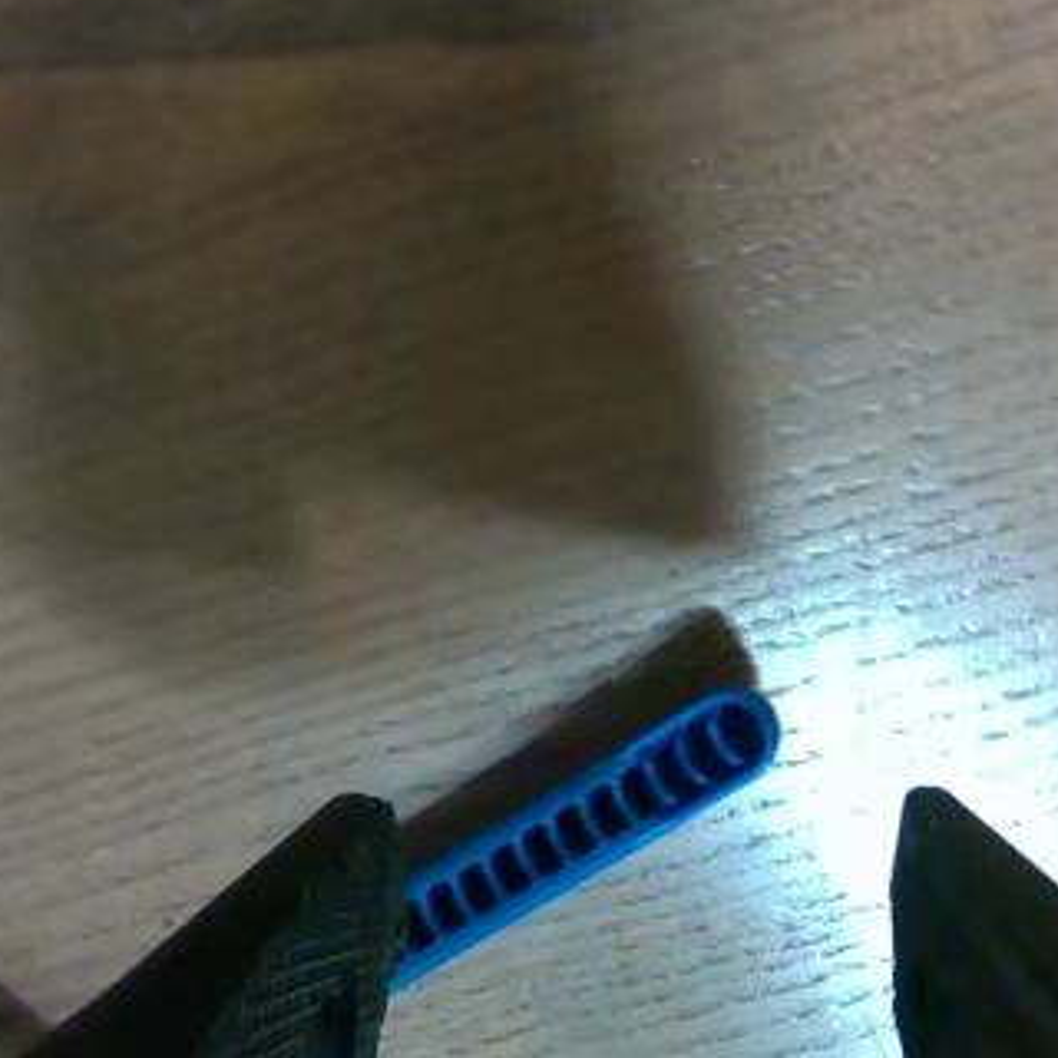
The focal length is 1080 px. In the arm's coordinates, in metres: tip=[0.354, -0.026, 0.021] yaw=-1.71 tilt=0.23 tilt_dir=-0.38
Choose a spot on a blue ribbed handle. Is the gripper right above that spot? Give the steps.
Blue ribbed handle: at (702, 748)
Going straight down, the gripper lands at: (596, 689)
Error right in the image: about 0.012 m
Error up in the image: about -0.005 m
Image right, in the arm's axes = (cos(yaw), sin(yaw)) = (cos(-1.71), sin(-1.71)) = (-0.139, -0.990)
Image up, in the arm's axes = (-sin(yaw), cos(yaw)) = (0.990, -0.139)
Move = error right * image right + error up * image up = 0.012 * (-0.139, -0.990) + (-0.005) * (0.990, -0.139) = (-0.007, -0.011) m
Goal = tip + move = (0.354, -0.026) + (-0.007, -0.011) = (0.347, -0.037) m
Length of the move = sqrt((-0.007)^2 + (-0.011)^2) = 0.013 m
Lined up (within 0.02 m)? 0.013 < 0.02, so yes
